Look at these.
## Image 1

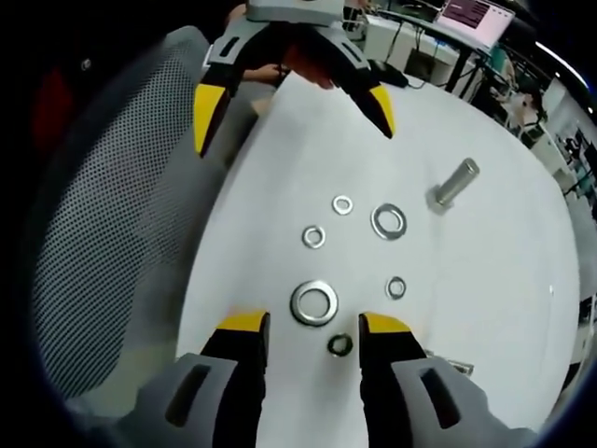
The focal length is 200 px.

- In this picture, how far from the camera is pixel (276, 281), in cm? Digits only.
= 14.7
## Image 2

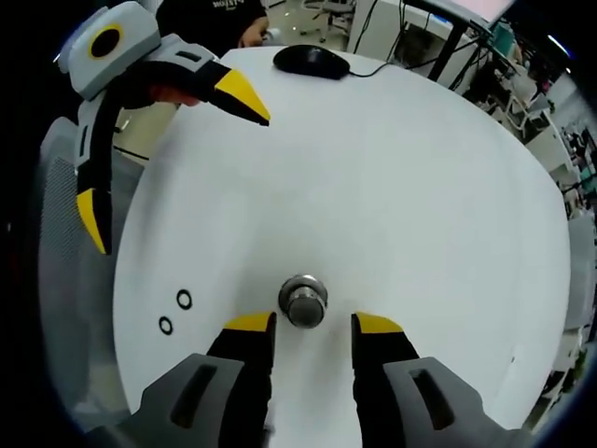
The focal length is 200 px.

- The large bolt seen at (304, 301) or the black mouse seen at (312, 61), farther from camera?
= black mouse
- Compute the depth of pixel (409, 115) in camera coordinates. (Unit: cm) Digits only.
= 20.3
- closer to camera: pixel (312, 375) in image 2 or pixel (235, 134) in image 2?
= pixel (312, 375) in image 2
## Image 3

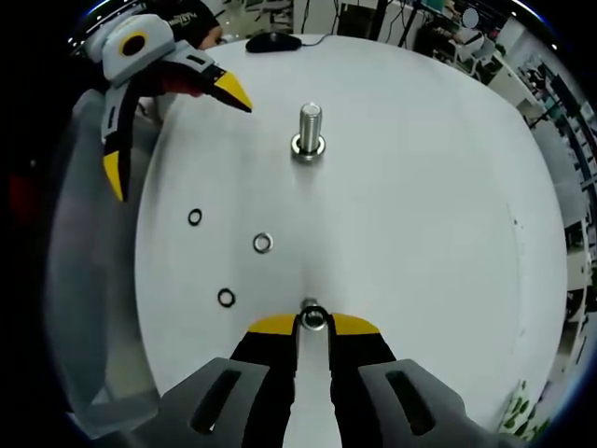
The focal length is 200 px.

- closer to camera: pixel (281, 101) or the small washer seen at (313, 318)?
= small washer seen at (313, 318)
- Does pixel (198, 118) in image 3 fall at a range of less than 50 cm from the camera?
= Yes.
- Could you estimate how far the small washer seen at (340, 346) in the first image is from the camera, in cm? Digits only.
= 12.8
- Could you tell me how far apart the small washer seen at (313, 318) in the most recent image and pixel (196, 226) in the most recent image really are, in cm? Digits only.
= 14.8
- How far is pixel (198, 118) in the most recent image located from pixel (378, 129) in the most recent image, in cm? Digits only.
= 24.9
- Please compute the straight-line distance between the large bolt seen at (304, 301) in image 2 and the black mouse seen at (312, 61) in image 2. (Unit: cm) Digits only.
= 28.2
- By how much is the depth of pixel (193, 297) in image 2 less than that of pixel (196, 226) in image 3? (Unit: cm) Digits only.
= 3.6
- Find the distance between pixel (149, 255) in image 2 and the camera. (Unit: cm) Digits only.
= 15.5
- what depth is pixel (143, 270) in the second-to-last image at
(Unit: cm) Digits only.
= 15.1
